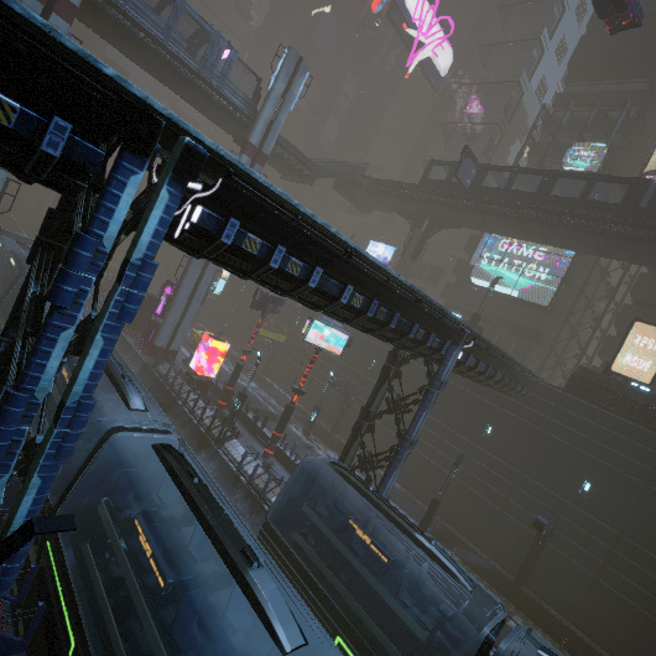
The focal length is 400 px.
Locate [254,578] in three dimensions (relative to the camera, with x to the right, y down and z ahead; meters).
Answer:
(-1.36, 4.69, 7.40)

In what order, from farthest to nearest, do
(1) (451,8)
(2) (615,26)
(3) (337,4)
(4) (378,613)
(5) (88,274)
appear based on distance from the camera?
1. (3) (337,4)
2. (1) (451,8)
3. (2) (615,26)
4. (4) (378,613)
5. (5) (88,274)

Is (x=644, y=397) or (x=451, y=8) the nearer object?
(x=644, y=397)

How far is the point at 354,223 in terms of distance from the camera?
6387 cm

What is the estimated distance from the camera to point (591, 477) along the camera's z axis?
22889 mm

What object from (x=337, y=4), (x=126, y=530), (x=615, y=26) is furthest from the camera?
(x=337, y=4)

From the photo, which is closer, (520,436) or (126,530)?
(126,530)

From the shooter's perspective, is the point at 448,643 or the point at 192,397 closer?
the point at 448,643

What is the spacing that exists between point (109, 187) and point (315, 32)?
87.2 m

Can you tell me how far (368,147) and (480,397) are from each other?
196ft

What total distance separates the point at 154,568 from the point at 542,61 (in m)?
69.0

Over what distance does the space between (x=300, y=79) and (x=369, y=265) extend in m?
27.5

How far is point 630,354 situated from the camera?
3164 centimetres

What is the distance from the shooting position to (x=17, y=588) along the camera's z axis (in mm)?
11343

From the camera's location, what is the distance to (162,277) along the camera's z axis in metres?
69.0

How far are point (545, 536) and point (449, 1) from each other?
3013 inches

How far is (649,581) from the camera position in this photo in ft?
65.1

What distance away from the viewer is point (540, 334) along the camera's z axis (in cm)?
3792

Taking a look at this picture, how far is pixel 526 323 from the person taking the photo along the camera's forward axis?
38121 millimetres

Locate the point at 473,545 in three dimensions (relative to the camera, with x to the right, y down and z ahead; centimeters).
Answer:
(990, 1473, 2596)

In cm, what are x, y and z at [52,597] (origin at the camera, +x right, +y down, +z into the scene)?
(-664, 653, 988)

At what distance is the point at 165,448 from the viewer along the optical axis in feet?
34.9

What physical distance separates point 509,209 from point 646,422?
60.2 ft
